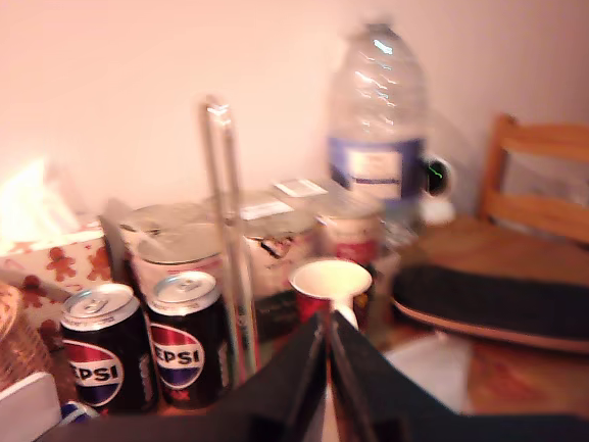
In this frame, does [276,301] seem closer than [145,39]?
Yes

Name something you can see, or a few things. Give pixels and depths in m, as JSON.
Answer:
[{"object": "wooden chair", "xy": [561, 215], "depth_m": 0.794}]

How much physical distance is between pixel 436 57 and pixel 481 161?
10.83 inches

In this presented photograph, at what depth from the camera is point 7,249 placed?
49.6 centimetres

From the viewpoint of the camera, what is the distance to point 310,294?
0.457 m

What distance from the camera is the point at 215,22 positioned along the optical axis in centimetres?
62.2

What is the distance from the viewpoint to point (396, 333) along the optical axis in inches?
20.47

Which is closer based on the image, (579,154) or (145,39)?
(145,39)

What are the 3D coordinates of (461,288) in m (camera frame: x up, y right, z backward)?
(-0.076, 0.189, -0.515)

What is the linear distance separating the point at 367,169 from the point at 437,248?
17.6 cm

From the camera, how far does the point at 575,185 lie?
1.289 meters

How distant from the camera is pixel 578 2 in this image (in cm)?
103.1

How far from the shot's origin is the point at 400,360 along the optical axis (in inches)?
18.46

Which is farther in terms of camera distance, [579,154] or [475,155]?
[475,155]

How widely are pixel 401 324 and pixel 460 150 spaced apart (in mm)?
550

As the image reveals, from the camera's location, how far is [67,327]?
379 millimetres

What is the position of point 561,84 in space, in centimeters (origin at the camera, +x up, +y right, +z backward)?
(32.6, 63.7, -108.6)

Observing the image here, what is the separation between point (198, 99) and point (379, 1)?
0.346 metres
